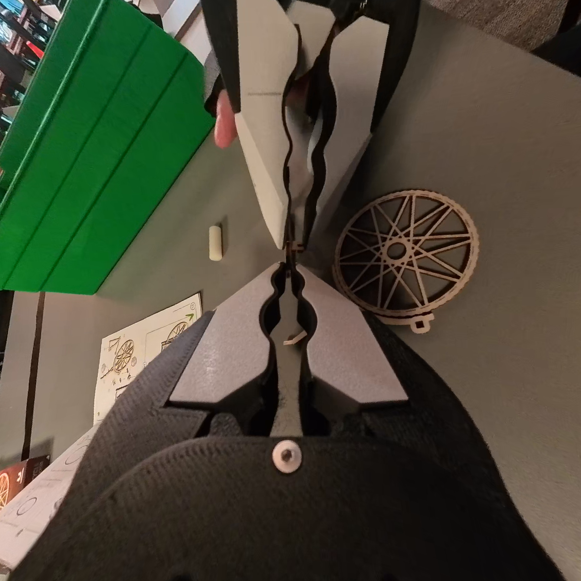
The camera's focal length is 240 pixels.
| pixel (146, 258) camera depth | 262 mm |
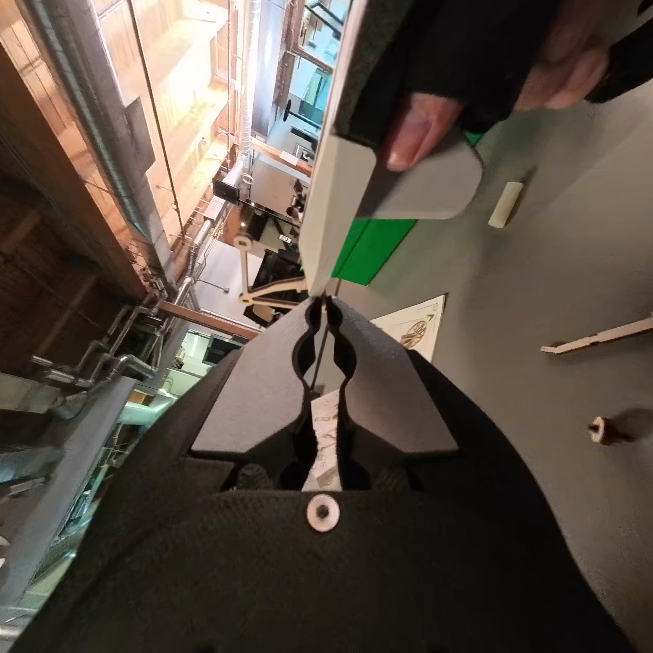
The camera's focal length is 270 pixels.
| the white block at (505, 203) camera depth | 177 mm |
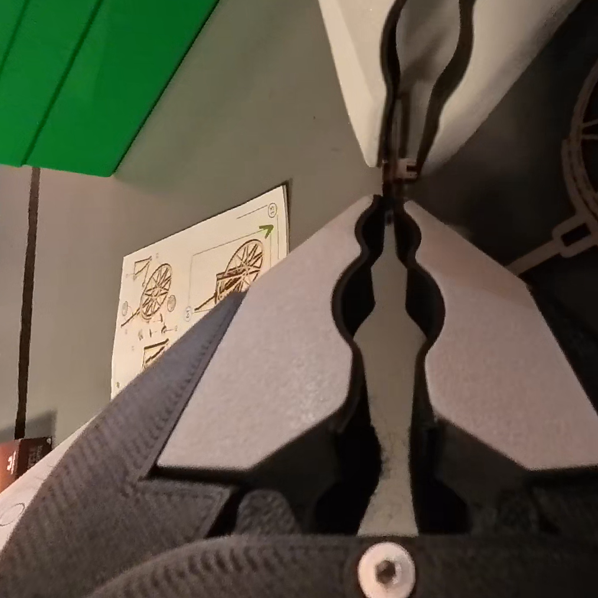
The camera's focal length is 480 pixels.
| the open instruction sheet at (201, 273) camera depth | 247 mm |
